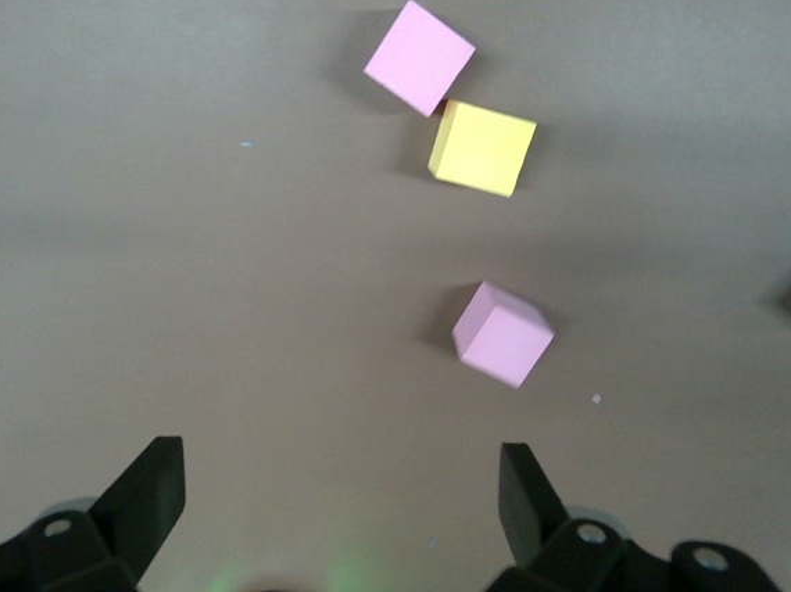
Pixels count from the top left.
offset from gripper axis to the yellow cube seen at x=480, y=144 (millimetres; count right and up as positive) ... 92, 134
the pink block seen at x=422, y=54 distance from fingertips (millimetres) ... 322
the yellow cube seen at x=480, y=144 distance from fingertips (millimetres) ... 315
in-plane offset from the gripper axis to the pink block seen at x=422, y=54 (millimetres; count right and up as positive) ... 44, 197
